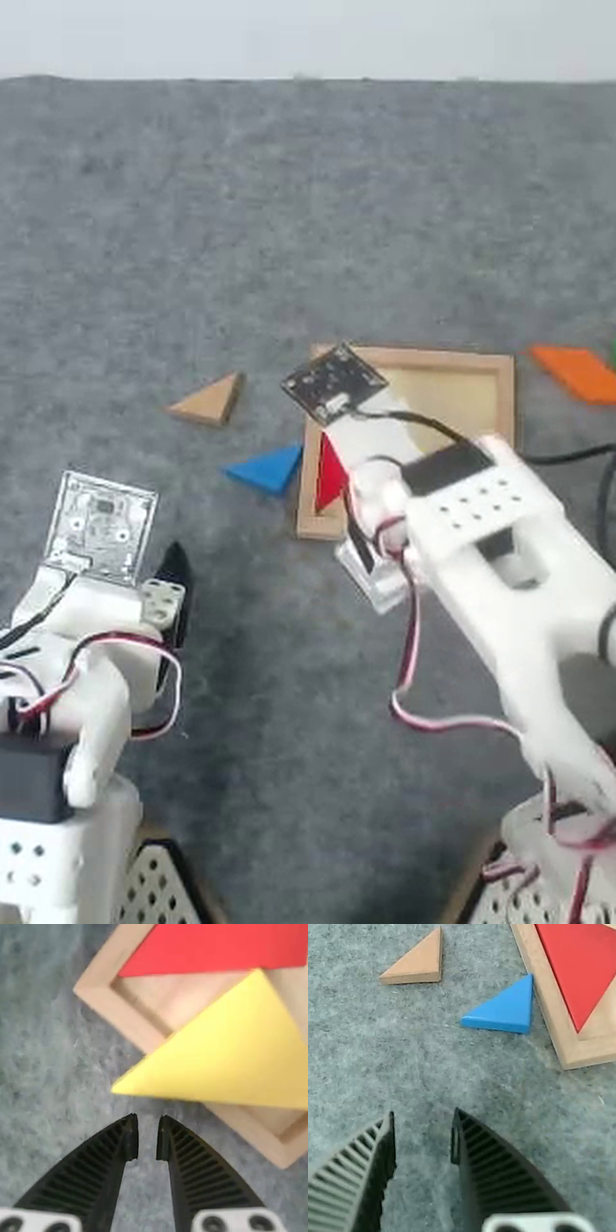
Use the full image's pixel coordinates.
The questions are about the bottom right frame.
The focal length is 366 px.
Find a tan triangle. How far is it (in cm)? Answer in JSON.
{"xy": [417, 962], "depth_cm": 20.5}
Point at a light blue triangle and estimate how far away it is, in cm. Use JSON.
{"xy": [504, 1008], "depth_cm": 18.8}
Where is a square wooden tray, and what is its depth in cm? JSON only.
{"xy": [604, 1044], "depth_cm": 17.8}
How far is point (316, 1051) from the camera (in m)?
0.20
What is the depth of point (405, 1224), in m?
0.16
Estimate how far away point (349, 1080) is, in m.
0.19
